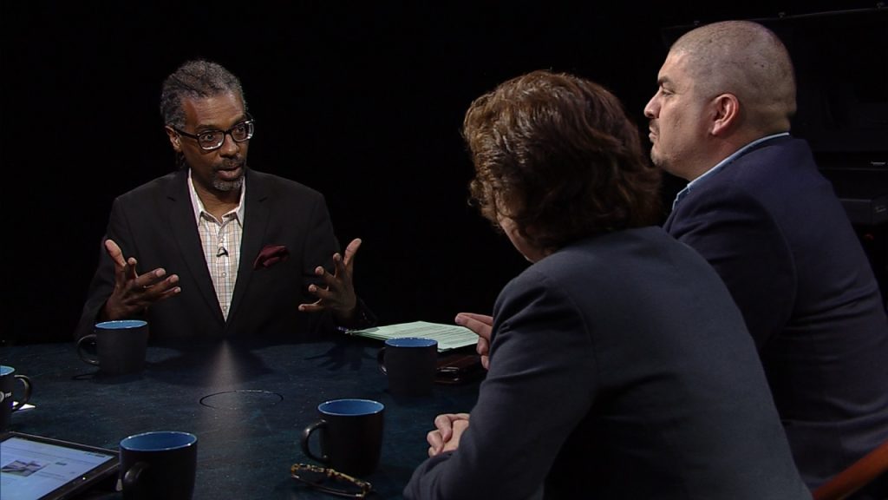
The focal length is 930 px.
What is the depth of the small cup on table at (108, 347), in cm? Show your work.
Edge pixels: (77, 347), (147, 347)
Actual size ≈ 15.8 cm
Apparent size = 147 − 77 = 70 px
Distance = focal length × actual size ÷ apparent size = 930 × 15.8 ÷ 70 = 209.9 cm
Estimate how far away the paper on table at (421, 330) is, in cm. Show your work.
Edge pixels: (349, 330), (471, 345)
Actual size ≈ 32.7 cm
Apparent size = √((471 − 349)² + (345 − 330)²) = 123 px
Distance = focal length × actual size ÷ apparent size = 930 × 32.7 ÷ 123 = 247.2 cm
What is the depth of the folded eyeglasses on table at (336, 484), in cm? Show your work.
Edge pixels: (290, 468), (370, 494)
Actual size ≈ 12.4 cm
Apparent size = √((370 − 290)² + (494 − 468)²) = 84 px
Distance = focal length × actual size ÷ apparent size = 930 × 12.4 ÷ 84 = 137.3 cm
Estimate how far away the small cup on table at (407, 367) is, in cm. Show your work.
Edge pixels: (410, 337), (410, 397)
Actual size ≈ 12.3 cm
Apparent size = 397 − 337 = 60 px
Distance = focal length × actual size ÷ apparent size = 930 × 12.3 ÷ 60 = 190.7 cm
